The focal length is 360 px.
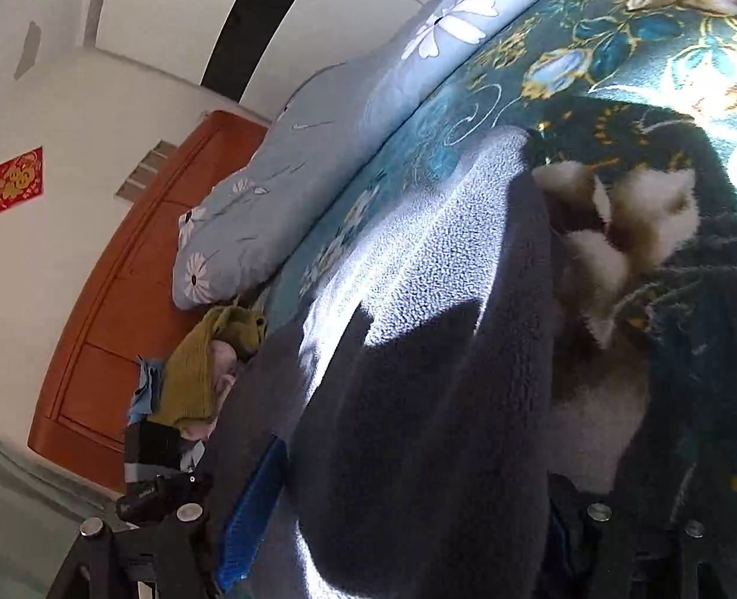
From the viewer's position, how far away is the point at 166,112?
157.4 centimetres

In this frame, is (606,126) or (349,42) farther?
(349,42)

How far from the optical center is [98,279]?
1.052 meters

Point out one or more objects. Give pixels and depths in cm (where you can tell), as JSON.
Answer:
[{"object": "wooden headboard", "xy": [122, 318], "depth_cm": 102.7}, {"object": "yellow knit garment", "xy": [199, 370], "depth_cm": 59.5}, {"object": "light blue flowered pillow", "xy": [287, 188]}]

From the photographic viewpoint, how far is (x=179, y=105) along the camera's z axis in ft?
5.357

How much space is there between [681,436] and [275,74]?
83.15 inches

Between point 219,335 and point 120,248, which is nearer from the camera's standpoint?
point 219,335

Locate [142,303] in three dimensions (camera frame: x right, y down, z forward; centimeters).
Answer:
(-78.4, -0.8, 107.5)

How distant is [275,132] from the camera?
1.213 metres

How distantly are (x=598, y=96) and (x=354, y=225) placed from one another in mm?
343

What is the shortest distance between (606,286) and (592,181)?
0.191 ft

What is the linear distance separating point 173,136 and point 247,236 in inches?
45.44

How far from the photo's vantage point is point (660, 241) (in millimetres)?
94

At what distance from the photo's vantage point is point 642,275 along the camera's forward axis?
97mm

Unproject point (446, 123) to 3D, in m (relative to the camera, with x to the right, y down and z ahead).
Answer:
(0.078, -0.188, 0.342)

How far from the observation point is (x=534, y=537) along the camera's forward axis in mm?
60

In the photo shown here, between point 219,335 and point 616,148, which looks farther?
point 219,335

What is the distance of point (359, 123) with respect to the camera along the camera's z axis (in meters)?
0.524
